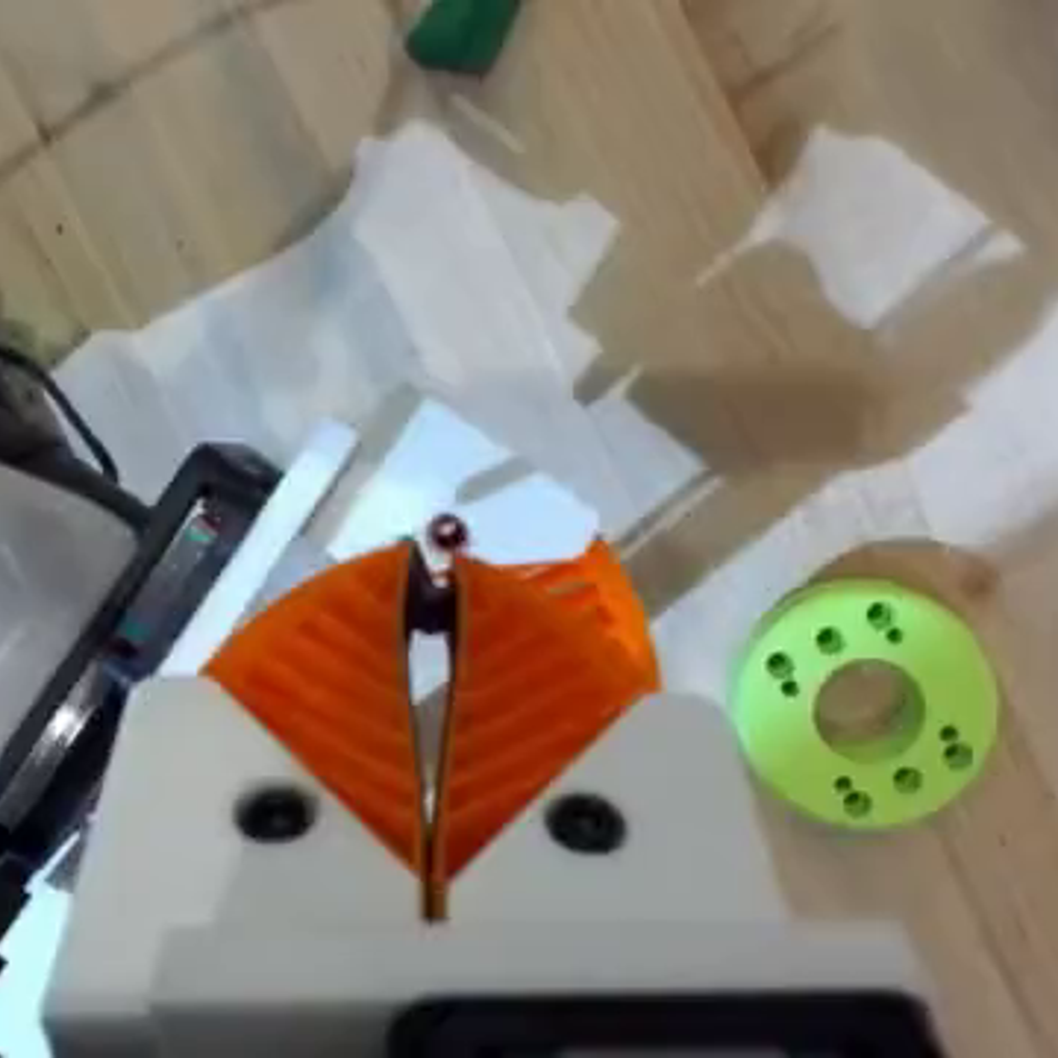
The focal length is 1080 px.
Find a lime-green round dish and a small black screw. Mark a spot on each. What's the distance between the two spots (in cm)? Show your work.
Lime-green round dish: pixel (877, 780), depth ≈ 38.1 cm
Small black screw: pixel (583, 818), depth ≈ 11.6 cm
Difference in the image plane ≈ 16.2 cm
Depth difference = 38.1 - 11.6 = 26.5 cm
Distance = sqrt(difference in the image plane^2 + depth difference^2) = sqrt(16.2^2 + 26.5^2) = 31.1 cm
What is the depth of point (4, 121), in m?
0.413
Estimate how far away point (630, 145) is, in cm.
38.6
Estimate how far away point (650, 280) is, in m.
0.390
